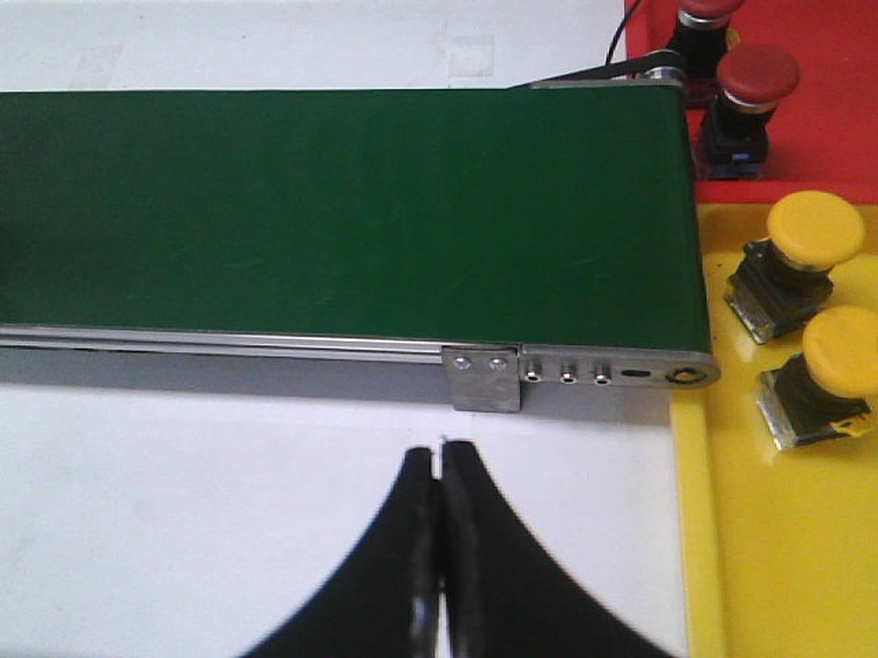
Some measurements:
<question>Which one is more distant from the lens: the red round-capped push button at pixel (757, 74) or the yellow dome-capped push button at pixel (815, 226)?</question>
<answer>red round-capped push button</answer>
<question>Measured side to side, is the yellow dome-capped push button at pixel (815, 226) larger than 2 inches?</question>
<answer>no</answer>
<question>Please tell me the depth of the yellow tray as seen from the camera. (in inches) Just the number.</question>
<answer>11.8</answer>
